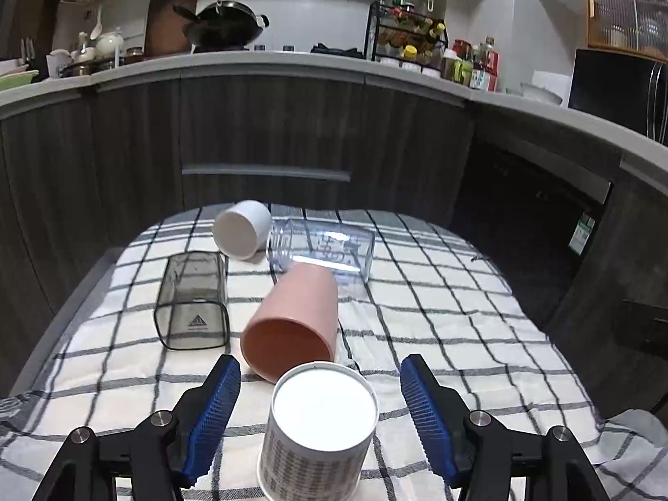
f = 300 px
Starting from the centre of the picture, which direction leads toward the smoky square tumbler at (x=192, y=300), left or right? Left
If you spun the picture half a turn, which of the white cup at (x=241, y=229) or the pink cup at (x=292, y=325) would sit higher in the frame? The pink cup
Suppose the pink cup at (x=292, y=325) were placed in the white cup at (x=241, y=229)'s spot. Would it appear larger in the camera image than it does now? No
